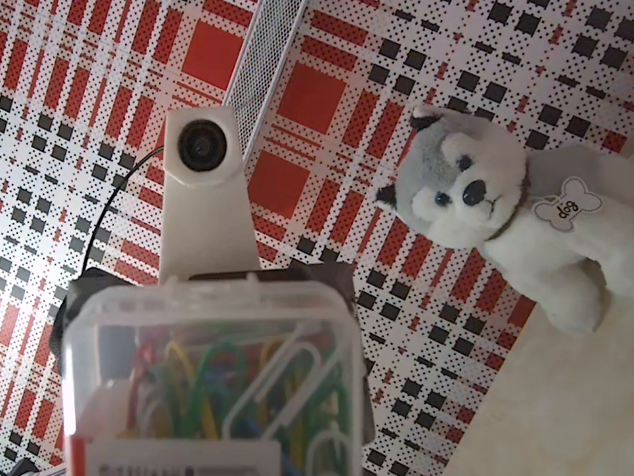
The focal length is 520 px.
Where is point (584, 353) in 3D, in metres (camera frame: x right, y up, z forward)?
(0.241, -0.101, 0.552)

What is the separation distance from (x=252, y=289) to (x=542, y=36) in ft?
2.269

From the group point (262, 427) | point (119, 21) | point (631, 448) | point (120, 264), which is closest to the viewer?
point (262, 427)

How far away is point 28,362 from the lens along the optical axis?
0.782m

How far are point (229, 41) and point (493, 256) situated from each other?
1.339ft

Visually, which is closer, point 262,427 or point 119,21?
point 262,427

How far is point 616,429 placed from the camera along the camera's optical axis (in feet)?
1.550

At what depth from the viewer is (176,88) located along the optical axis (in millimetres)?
701

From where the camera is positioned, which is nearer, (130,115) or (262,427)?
(262,427)

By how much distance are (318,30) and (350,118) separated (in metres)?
0.113

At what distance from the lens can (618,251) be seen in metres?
0.500

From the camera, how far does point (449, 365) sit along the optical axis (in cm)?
74.7

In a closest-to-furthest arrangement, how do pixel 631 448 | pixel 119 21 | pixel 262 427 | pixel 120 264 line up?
pixel 262 427 → pixel 631 448 → pixel 119 21 → pixel 120 264

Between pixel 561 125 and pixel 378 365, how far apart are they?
1.176 feet

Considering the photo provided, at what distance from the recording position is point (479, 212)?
0.490 metres

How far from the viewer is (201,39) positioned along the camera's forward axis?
68.4cm

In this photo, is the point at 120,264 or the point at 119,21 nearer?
the point at 119,21

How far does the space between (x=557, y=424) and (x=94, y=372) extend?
21.62 inches

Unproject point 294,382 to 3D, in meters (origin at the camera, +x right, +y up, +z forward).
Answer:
(-0.004, -0.020, 0.081)

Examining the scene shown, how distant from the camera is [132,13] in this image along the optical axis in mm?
681

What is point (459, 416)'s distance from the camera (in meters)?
0.758

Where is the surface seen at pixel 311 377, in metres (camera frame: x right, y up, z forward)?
(-0.002, -0.020, 0.081)
